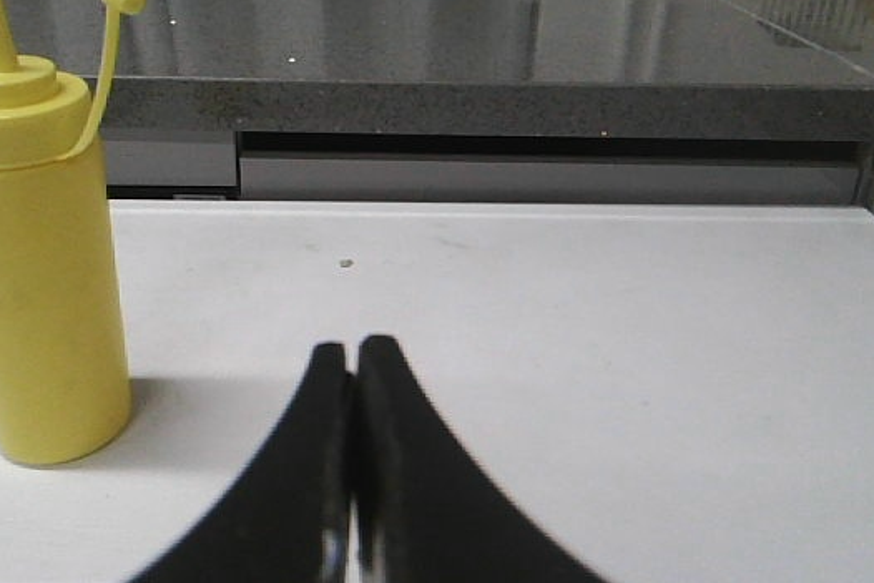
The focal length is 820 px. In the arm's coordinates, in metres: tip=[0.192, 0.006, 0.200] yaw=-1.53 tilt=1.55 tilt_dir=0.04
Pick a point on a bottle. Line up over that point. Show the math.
Bottle: at (29, 274)
Where the gripper would land: below the picture
Error right in the picture ≈ -0.133 m
Error up in the picture ≈ 0.189 m
Picture right, in the arm's axes = (cos(yaw), sin(yaw)) = (cos(-1.53), sin(-1.53)) = (0.041, -0.999)
Picture up, in the arm's axes = (-sin(yaw), cos(yaw)) = (0.999, 0.041)
Move = error right × picture right + error up × picture up = -0.133 × (0.041, -0.999) + 0.189 × (0.999, 0.041) = (0.183, 0.141) m
Target = tip + move = (0.192, 0.006) + (0.183, 0.141) = (0.375, 0.147) m
Length of the move = √(0.183² + 0.141²) = 0.231 m
Lined up before moving (within 0.02 m)? 0.231 ≥ 0.02, so no
